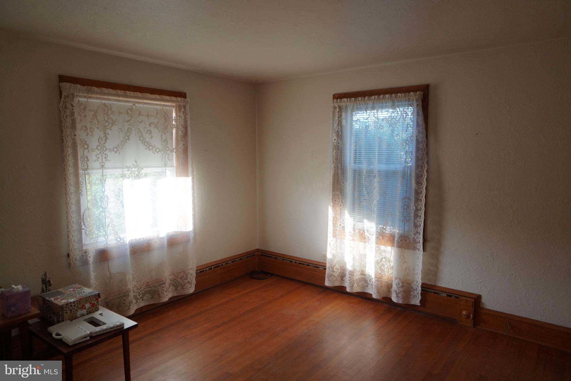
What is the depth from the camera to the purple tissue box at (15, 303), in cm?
220.8
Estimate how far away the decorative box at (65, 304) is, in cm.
266.2
